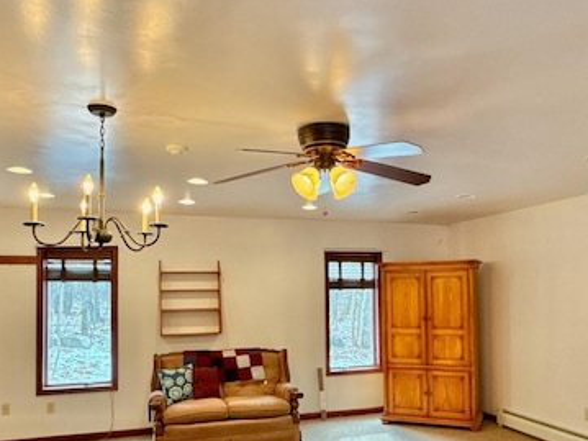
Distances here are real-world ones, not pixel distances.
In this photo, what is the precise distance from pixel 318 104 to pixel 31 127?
155cm

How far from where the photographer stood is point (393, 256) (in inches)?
262

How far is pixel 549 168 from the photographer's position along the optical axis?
12.1ft

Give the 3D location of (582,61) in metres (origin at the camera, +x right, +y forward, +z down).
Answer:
(1.13, 2.00, -0.61)

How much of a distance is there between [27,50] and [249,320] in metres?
4.43

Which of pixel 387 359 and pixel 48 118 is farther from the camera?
pixel 387 359

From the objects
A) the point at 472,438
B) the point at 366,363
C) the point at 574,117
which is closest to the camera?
the point at 574,117

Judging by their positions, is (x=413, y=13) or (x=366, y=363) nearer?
(x=413, y=13)

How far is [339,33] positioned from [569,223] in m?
4.02

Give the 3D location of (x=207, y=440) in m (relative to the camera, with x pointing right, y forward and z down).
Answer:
(-0.82, 4.71, 2.09)

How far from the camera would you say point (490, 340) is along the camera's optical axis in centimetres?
592

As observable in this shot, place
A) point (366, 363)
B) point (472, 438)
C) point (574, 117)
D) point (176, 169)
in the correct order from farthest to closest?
1. point (366, 363)
2. point (472, 438)
3. point (176, 169)
4. point (574, 117)

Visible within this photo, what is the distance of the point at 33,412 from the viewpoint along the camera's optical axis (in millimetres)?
5321

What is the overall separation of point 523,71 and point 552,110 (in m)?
0.56

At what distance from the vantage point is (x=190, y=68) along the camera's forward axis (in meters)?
2.11

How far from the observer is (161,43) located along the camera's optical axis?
191 cm

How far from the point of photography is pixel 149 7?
1692 mm

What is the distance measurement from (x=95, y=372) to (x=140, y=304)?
2.86 feet

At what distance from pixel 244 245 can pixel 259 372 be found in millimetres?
1525

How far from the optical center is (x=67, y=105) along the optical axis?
2529 millimetres

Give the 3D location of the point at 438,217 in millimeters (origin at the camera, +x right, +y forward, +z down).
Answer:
(1773, 6159, -22)

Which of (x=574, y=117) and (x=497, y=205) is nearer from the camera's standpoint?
(x=574, y=117)

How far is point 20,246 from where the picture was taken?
5.51 m
